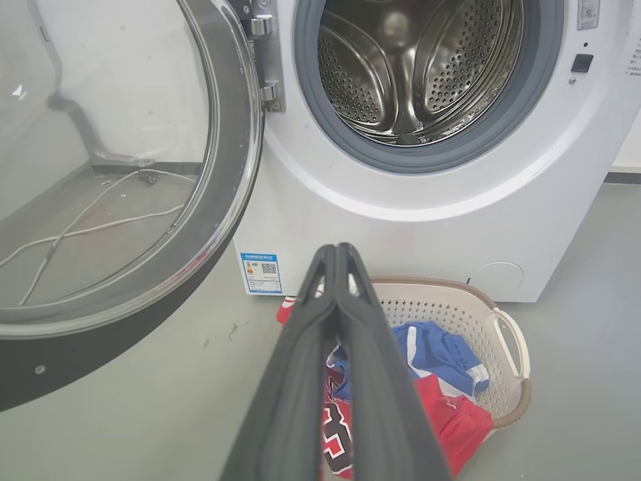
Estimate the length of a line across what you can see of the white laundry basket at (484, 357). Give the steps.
True size ≈ 24.5 cm
Edge pixels: (410, 278), (528, 404)
Size in the image = √((528 − 410)² + (404 − 278)²) = 173 px
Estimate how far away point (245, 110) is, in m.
0.312
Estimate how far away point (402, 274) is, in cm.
63.1
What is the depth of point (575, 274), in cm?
79.2
